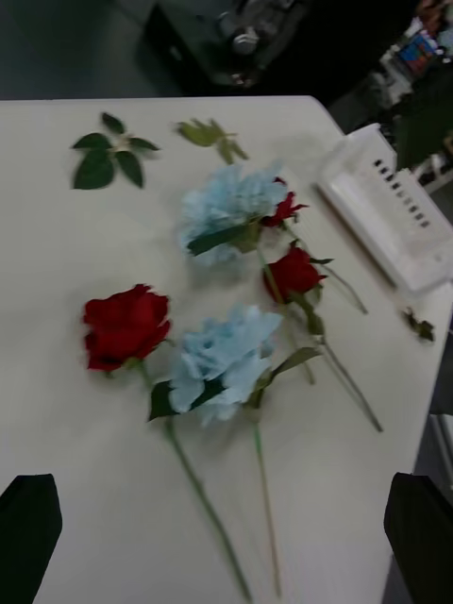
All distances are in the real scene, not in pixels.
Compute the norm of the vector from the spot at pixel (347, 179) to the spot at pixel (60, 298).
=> 81.9 cm
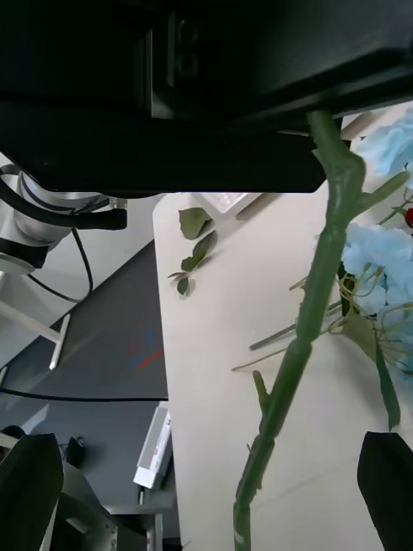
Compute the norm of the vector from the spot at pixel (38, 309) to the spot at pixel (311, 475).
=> 316.7 cm
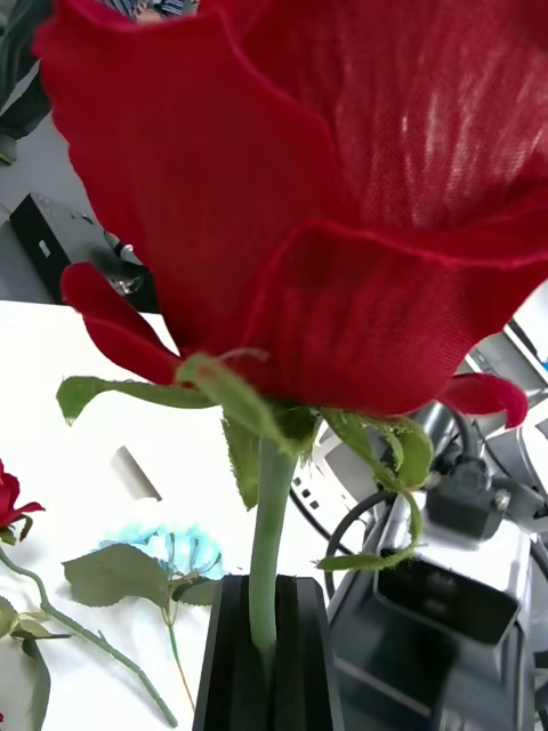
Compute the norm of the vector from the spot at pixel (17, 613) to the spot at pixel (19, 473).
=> 13.6 cm
